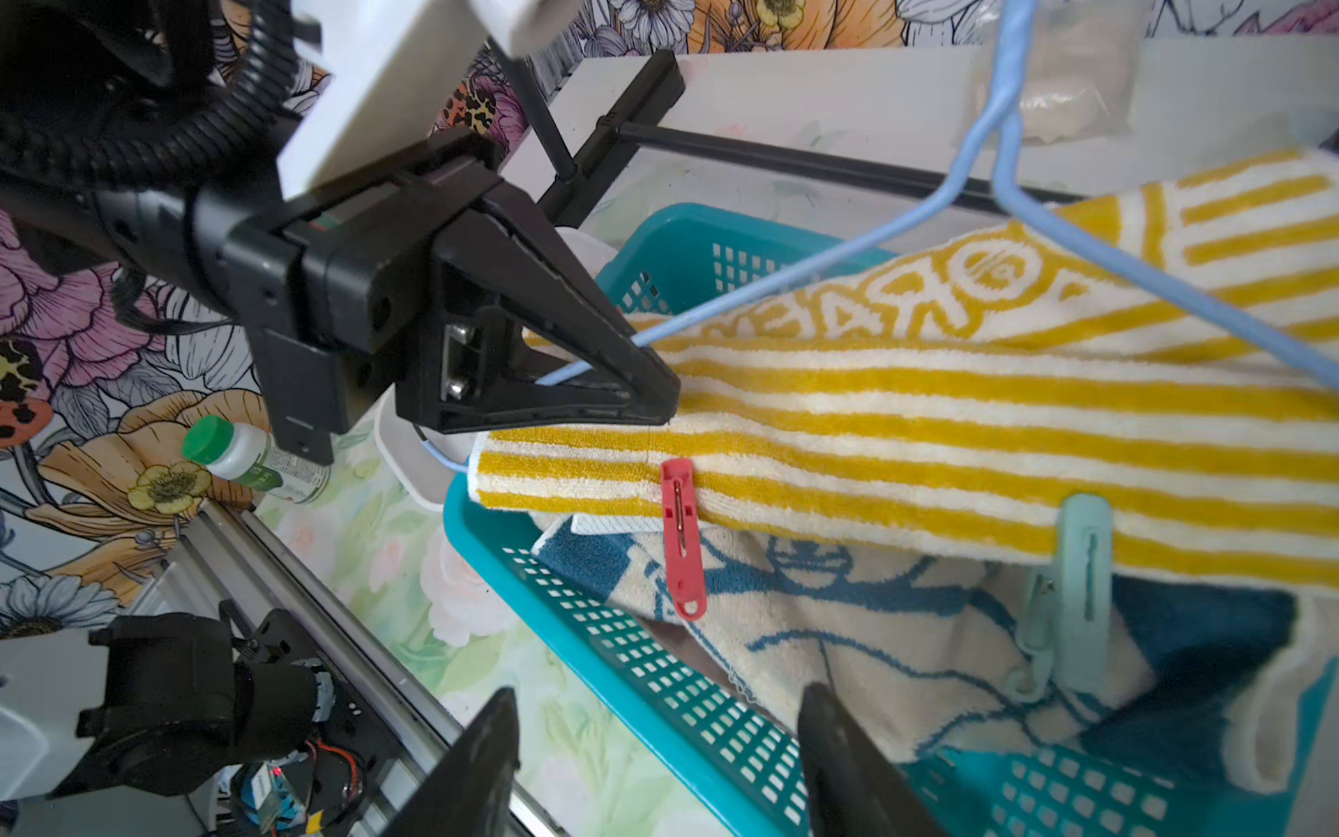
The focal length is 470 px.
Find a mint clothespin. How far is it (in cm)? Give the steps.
Pixel: (1062, 632)
Opposite edges: (1055, 680), (1095, 495)
Apparent size = sqrt((1095 - 1055)^2 + (680 - 495)^2) = 189 px
True size ≈ 6.8 cm
Distance = focal length * true size / apparent size = 470 * 6.8 / 189 = 16.9 cm
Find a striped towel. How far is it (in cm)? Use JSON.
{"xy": [909, 402], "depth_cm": 17.4}
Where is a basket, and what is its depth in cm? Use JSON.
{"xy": [699, 251], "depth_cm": 33.6}
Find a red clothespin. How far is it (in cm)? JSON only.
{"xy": [685, 573], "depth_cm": 17.8}
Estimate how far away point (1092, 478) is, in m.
0.152
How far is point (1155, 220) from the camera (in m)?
0.179
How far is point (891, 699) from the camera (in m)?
0.203
